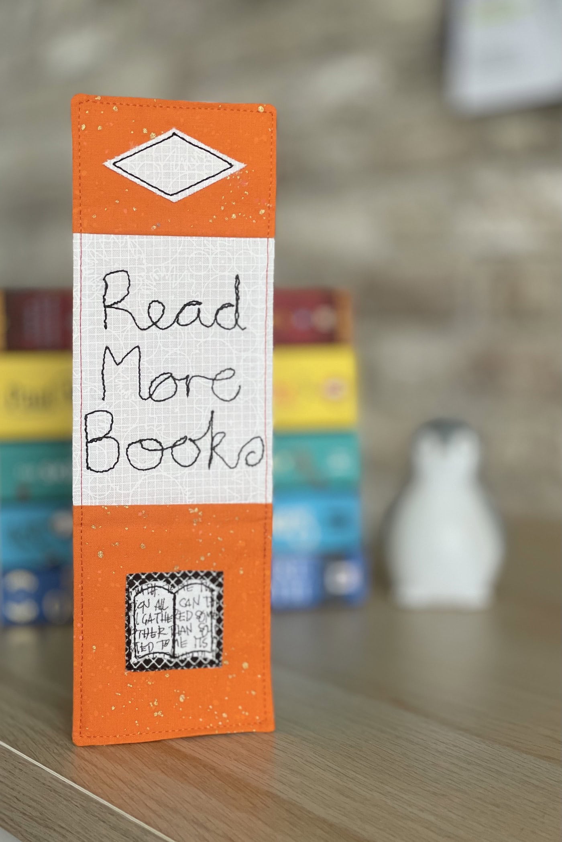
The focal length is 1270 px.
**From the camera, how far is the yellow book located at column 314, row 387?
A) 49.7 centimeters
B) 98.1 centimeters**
A

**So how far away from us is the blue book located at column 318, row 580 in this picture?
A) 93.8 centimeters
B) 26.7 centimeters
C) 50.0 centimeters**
C

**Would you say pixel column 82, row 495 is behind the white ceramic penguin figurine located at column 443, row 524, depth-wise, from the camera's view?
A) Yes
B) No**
B

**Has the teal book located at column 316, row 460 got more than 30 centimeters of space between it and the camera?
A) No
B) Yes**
B

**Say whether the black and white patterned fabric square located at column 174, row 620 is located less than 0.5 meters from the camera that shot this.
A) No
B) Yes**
B

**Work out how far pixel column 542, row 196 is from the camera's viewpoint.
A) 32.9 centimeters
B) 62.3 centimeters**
B

